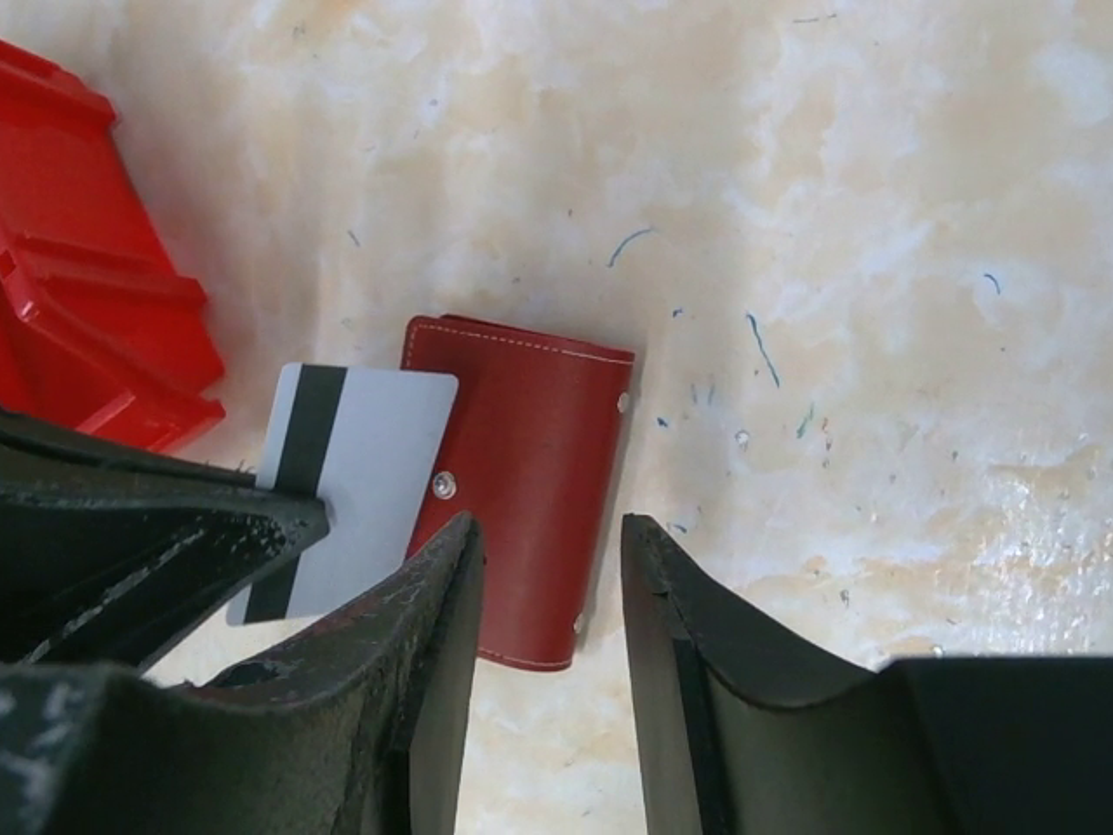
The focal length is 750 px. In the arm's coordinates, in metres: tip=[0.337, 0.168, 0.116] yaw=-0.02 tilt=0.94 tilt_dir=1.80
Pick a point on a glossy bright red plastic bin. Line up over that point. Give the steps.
Glossy bright red plastic bin: pixel (68, 334)
Spot straight below the gripper: (660, 494)
Gap right in the picture ≈ -0.170 m
Gap up in the picture ≈ 0.050 m
Picture right, in the arm's axes = (cos(yaw), sin(yaw)) = (cos(-0.02), sin(-0.02)) = (1.000, -0.020)
Picture up, in the arm's axes = (-sin(yaw), cos(yaw)) = (0.020, 1.000)
Move = gap right · picture right + gap up · picture up = -0.170 · (1.000, -0.020) + 0.050 · (0.020, 1.000) = (-0.169, 0.053) m
New position = tip + move = (0.337, 0.168) + (-0.169, 0.053) = (0.168, 0.221) m
Length of the move = √((-0.169)² + 0.053²) = 0.177 m
Lined up before moving (within 0.02 m)? 0.177 ≥ 0.02, so no
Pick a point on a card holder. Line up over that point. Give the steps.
Card holder: pixel (526, 461)
Spot straight below the gripper: (660, 494)
Gap right in the picture ≈ -0.037 m
Gap up in the picture ≈ 0.011 m
Picture right, in the arm's axes = (cos(yaw), sin(yaw)) = (cos(-0.02), sin(-0.02)) = (1.000, -0.020)
Picture up, in the arm's axes = (-sin(yaw), cos(yaw)) = (0.020, 1.000)
Move = gap right · picture right + gap up · picture up = -0.037 · (1.000, -0.020) + 0.011 · (0.020, 1.000) = (-0.037, 0.012) m
New position = tip + move = (0.337, 0.168) + (-0.037, 0.012) = (0.300, 0.180) m
Length of the move = √((-0.037)² + 0.012²) = 0.039 m
Lined up before moving (within 0.02 m)? 0.039 ≥ 0.02, so no
